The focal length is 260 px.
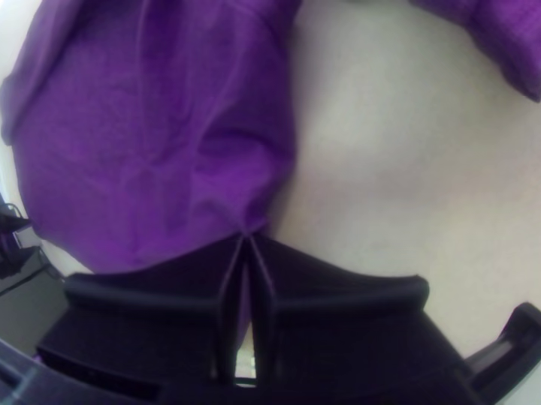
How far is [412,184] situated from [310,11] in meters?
0.099

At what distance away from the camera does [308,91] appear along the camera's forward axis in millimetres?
117

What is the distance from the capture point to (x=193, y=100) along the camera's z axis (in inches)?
5.37

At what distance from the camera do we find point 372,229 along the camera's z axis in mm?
134

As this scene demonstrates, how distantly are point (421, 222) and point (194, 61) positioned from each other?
0.152 metres

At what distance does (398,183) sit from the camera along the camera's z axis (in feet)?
0.391

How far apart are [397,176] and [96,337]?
13.1cm

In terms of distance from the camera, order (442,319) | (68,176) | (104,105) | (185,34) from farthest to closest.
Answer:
1. (68,176)
2. (104,105)
3. (442,319)
4. (185,34)

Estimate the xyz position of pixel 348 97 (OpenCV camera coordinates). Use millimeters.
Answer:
(38, -49, 112)

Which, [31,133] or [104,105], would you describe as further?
[31,133]

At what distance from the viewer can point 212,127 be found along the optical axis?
12.0 cm

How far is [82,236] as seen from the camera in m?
0.271

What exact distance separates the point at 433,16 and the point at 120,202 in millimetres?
260

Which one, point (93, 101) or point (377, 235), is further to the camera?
point (93, 101)

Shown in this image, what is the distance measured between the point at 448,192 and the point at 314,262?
0.094 meters

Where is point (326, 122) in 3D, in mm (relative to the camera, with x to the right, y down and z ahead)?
(28, -39, 121)

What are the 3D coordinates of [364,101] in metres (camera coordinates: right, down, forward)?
(0.045, -0.046, 0.110)

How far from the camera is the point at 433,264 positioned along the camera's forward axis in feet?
0.421

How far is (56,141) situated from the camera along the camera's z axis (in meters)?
0.218

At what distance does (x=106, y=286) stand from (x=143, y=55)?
0.471 ft

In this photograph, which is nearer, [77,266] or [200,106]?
[200,106]

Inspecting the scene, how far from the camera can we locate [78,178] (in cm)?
22.5

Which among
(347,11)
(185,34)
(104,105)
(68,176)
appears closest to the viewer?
(347,11)
